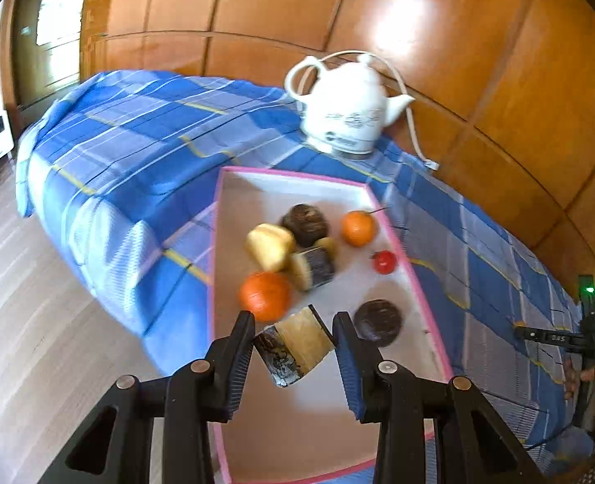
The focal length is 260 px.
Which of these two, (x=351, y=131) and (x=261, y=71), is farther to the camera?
(x=261, y=71)

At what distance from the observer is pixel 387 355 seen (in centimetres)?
20.0

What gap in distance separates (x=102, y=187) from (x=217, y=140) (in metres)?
0.19

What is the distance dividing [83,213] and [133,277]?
130 millimetres

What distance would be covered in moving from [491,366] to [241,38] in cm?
89.6

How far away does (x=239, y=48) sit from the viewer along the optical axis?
22.24 inches

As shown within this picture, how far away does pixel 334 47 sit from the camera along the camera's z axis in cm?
48.0

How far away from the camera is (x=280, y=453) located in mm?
127

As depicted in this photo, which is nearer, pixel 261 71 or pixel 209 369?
pixel 209 369

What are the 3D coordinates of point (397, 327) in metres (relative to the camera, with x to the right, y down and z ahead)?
(0.085, 0.072, 0.195)

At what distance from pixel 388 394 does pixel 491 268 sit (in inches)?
17.47

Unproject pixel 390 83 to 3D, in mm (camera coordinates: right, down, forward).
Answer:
(218, -374, 484)

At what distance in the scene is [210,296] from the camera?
167 mm

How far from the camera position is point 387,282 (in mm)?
258

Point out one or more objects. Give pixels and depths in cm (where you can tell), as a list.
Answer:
- white electric kettle (349, 114): 38.2 cm
- pink-rimmed white tray (295, 439): 13.8 cm
- pale floor (17, 335)
- small red fruit (385, 261): 25.2 cm

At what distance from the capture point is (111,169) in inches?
10.70

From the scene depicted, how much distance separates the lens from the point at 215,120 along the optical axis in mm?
390

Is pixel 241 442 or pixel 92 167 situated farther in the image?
pixel 92 167
